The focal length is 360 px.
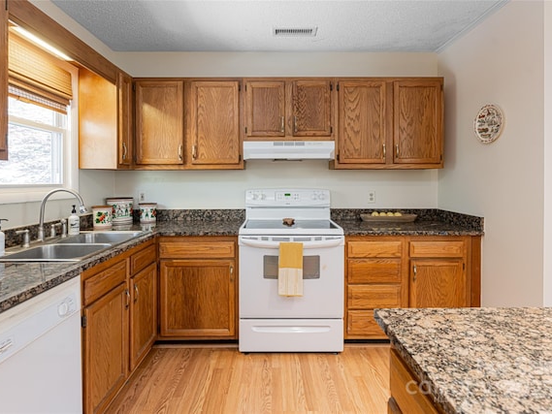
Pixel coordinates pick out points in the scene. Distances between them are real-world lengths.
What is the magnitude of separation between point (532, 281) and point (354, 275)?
1071mm

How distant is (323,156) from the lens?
292 cm

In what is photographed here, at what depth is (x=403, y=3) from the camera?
2349 millimetres

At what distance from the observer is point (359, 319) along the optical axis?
8.82 feet

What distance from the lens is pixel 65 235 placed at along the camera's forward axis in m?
2.29

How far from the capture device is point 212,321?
2.66 m

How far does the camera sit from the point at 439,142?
9.74 feet

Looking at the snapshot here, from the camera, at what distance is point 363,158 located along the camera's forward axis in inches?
117

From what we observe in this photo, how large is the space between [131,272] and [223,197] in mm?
1282

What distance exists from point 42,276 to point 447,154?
3039mm

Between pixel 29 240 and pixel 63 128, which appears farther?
pixel 63 128

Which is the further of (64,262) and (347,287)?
(347,287)

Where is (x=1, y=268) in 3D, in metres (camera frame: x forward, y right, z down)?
(1.46, -1.16, 0.26)

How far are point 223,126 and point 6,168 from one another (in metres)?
1.51

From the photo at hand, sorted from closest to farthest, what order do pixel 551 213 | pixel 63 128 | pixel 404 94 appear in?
pixel 551 213
pixel 63 128
pixel 404 94

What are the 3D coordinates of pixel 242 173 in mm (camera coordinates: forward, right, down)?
(3247, -312, -311)

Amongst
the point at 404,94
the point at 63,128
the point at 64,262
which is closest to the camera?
the point at 64,262

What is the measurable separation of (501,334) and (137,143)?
2.78m

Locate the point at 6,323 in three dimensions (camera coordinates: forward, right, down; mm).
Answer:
(1102, -854, 368)

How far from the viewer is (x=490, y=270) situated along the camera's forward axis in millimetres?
2551

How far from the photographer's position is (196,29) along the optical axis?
270cm

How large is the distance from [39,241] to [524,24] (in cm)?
314

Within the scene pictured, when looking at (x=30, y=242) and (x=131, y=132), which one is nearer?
(x=30, y=242)
